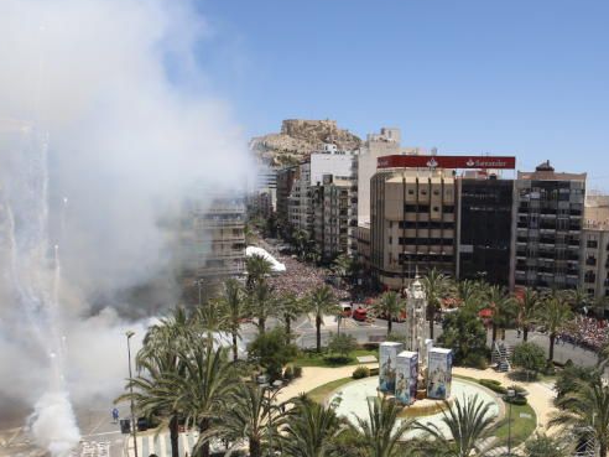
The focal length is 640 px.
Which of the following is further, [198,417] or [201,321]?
[201,321]

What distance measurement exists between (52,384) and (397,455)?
32.5m

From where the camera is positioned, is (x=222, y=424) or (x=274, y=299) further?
(x=274, y=299)

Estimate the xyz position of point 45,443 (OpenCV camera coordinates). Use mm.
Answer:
(-16283, 14014, 43871)

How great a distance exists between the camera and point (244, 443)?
43.3 metres

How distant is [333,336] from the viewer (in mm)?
67940

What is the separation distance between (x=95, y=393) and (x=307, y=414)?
2939cm

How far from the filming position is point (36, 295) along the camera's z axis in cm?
6121

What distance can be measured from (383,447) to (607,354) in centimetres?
2393

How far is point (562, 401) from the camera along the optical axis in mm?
41907

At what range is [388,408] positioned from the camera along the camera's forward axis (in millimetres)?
29713

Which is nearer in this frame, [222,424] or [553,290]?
[222,424]

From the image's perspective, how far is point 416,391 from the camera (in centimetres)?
4921

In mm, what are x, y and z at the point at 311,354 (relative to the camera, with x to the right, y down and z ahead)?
(914, 13104, 65910)

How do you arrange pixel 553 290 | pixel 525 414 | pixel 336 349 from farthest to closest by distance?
pixel 553 290 → pixel 336 349 → pixel 525 414

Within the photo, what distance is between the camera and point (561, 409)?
46.6 meters

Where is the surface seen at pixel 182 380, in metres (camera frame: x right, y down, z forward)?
(-6.50, 8.50, 36.53)

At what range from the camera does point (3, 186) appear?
6500 cm

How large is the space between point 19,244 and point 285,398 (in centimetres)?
2920

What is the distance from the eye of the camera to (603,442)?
30742 mm

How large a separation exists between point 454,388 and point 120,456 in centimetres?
2607

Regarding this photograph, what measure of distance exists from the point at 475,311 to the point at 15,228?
1739 inches

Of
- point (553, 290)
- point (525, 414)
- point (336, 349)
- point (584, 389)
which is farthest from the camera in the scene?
point (553, 290)
